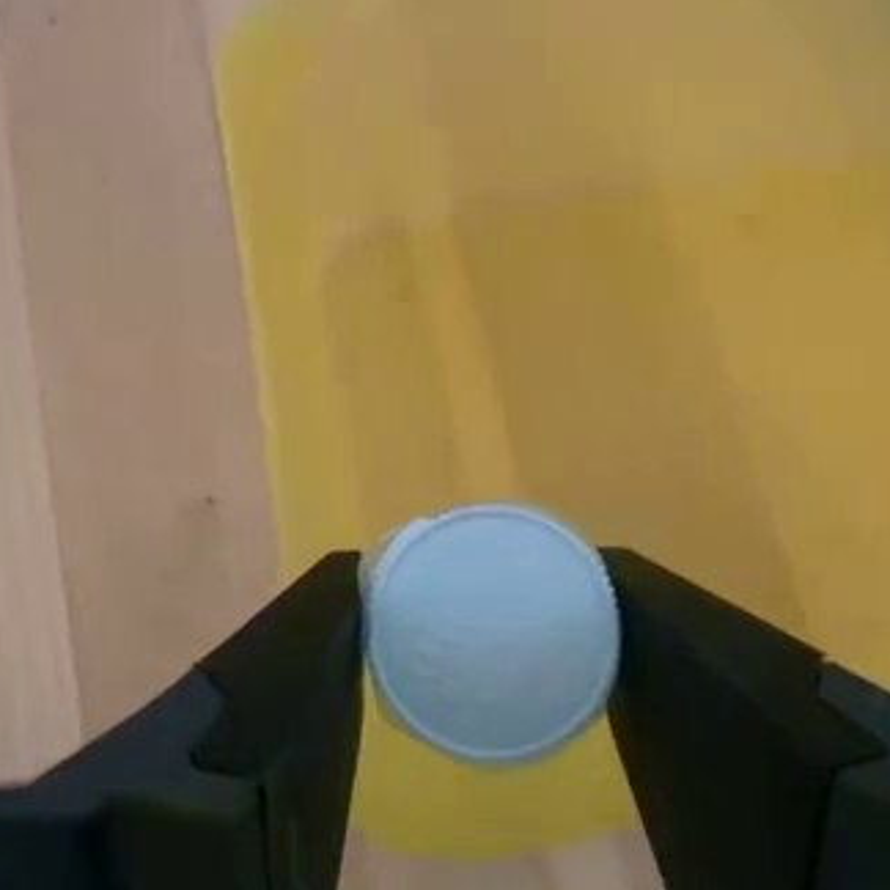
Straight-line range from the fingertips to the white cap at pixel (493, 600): 1.3 centimeters.
